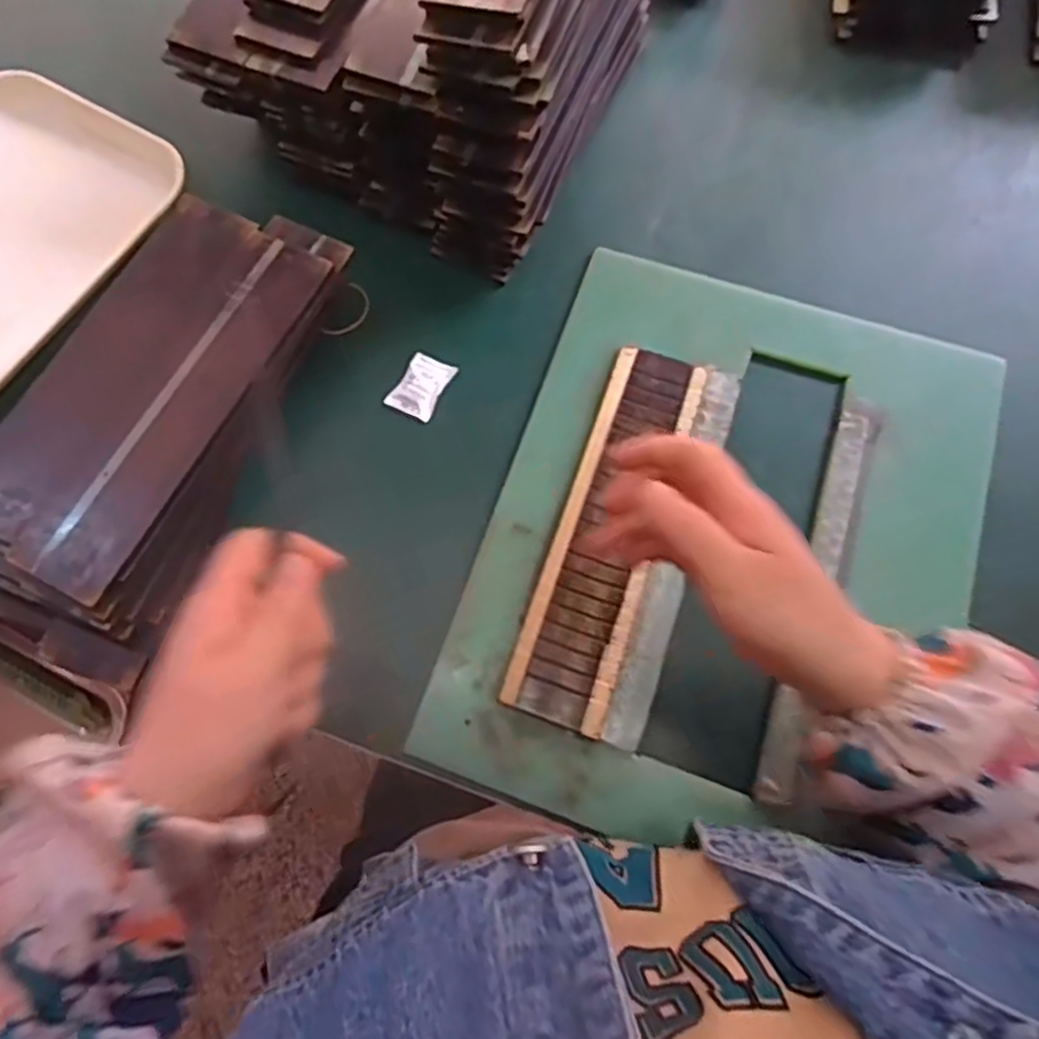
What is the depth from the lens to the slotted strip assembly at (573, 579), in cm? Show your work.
Edge pixels: (663, 355), (550, 723)
Real size across the line of sight ~ 25.2 cm
Size in the image = sqrt((663 - 550)**2 + (723 - 355)**2) = 385 px
Focal length ~ 720 px
Depth = focal length * real size / size in the image = 720 * 25.2 / 385 = 47.1 cm
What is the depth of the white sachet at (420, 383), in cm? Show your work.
Edge pixels: (437, 359), (404, 415)
Real size across the line of sight ~ 4.7 cm
Size in the image = sqrt((437 - 404)**2 + (415 - 359)**2) = 65 px
Depth = focal length * real size / size in the image = 720 * 4.7 / 65 = 52.1 cm
